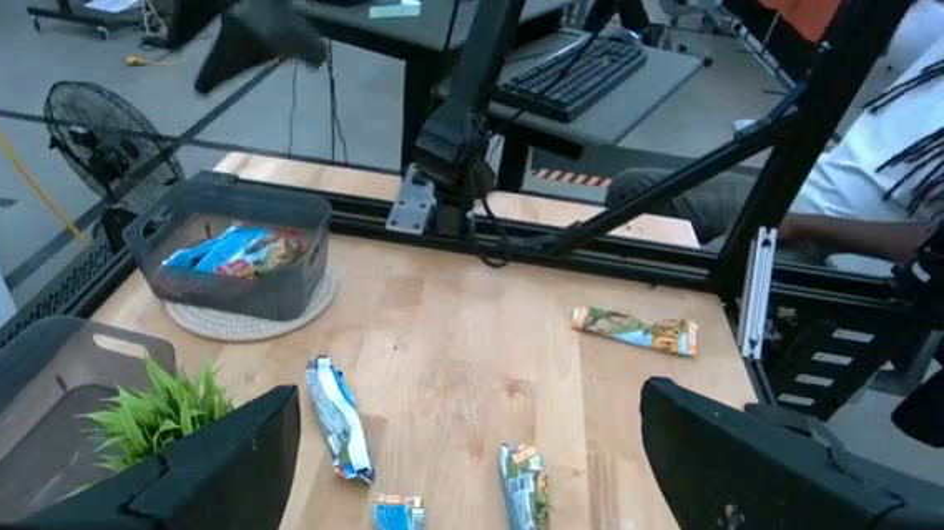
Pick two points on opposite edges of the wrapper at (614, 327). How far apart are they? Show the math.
True size ≈ 14.2 cm
Opposite edges: (570, 321), (695, 339)
Size in pixels = √((695 - 570)² + (339 - 321)²) = 126 px
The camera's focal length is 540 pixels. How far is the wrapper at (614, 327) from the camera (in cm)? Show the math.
Distance from the camera = focal length × true size / size in pixels = 540 × 14.2 / 126 = 60.9 cm
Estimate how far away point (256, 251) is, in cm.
63.2
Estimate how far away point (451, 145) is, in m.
0.64
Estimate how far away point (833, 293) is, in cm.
68.7
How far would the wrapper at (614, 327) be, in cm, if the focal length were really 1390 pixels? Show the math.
Distance from the camera = focal length × true size / size in pixels = 1390 × 14.2 / 126 = 156.7 cm
